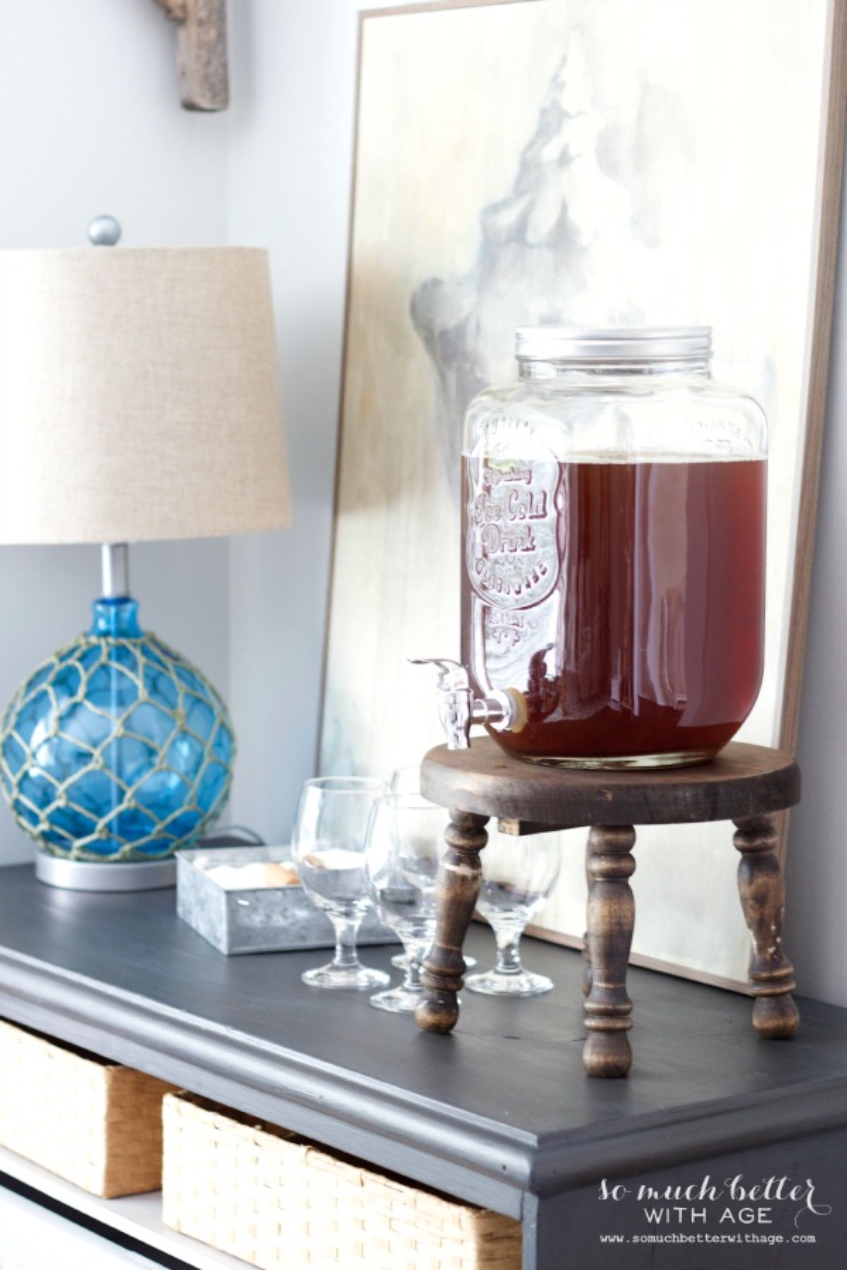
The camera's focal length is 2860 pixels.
Of the two, the glass beverage dispenser and the galvanized metal box, the one nearest the camera is the glass beverage dispenser.
Going straight from the metal lid on jar at pixel column 613, row 343 to the galvanized metal box at pixel column 256, row 900 covers 1.7 feet.
Straight-line distance, the glass beverage dispenser at pixel column 610, row 552 to the wooden stool at pixel column 610, row 867: 0.6 feet.
Of the lamp base plate and the wooden stool, the one nearer the lens is the wooden stool.
